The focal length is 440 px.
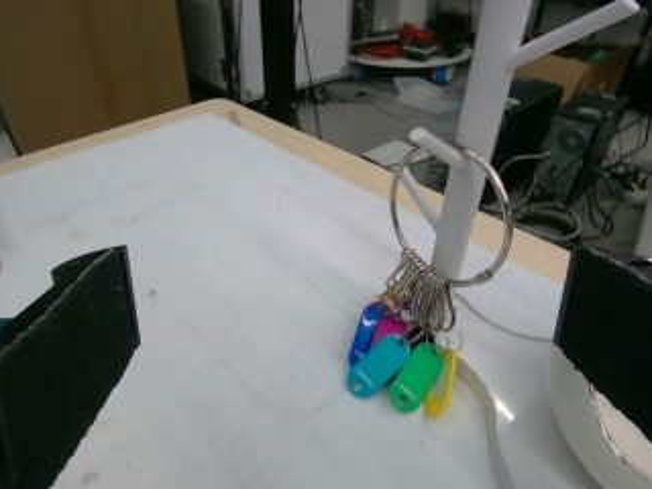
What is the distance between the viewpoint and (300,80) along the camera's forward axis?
2457 millimetres

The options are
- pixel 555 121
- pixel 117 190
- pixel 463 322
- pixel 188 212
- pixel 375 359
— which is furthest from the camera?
pixel 555 121

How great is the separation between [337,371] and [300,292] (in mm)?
80

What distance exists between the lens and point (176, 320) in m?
0.327

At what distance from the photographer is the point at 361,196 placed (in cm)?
47.2

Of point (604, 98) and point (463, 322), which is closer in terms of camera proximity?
point (463, 322)

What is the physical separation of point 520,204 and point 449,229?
1526mm

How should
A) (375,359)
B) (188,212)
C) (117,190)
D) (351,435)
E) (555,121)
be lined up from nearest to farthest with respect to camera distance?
(351,435), (375,359), (188,212), (117,190), (555,121)

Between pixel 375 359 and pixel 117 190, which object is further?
pixel 117 190

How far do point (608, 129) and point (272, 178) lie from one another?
57.82 inches

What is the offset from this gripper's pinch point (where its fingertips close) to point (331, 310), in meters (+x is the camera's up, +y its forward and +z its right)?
(-0.044, 0.228, 0.002)

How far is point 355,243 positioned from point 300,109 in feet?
7.155

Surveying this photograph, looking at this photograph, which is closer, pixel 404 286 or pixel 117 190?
pixel 404 286

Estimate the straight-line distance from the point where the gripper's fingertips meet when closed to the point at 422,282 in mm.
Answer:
186

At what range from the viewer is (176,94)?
1.972 meters

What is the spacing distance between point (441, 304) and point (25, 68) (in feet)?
6.130

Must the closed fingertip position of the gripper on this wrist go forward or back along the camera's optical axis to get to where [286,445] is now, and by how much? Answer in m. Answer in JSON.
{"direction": "forward", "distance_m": 0.141}

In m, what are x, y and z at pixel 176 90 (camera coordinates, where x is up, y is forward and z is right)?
(0.698, 1.963, -0.680)

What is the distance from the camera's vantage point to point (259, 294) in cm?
35.2

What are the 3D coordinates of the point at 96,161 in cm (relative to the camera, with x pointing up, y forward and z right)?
(10.2, 52.8, -28.4)

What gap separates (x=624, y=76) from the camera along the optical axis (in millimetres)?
2284

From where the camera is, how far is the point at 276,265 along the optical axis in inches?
14.93

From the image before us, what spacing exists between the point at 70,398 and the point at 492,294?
338 millimetres

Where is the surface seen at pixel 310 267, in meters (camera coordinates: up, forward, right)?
(-0.020, 0.379, -0.014)

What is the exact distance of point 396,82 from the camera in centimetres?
277.9

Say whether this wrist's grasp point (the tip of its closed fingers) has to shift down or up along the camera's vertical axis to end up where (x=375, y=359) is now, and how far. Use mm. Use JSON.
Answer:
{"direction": "down", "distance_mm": 66}

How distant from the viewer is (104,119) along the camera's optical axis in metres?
1.814
